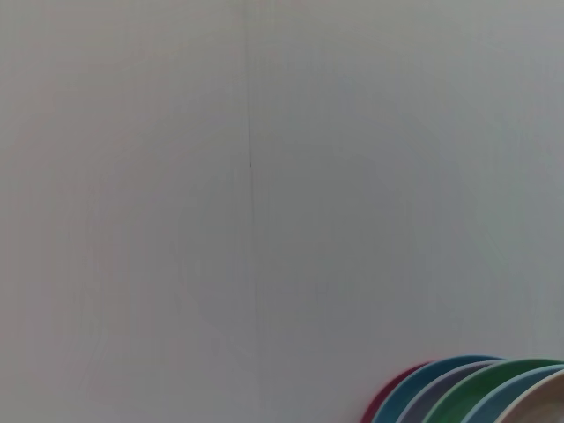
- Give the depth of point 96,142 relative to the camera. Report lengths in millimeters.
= 385
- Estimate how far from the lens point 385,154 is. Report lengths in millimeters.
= 414
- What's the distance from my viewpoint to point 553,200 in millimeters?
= 430
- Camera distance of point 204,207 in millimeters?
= 391
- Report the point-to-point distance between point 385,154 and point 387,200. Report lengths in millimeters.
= 36
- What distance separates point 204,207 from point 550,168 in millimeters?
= 276
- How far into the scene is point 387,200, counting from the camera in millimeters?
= 411
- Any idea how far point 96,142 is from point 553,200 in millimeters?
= 353
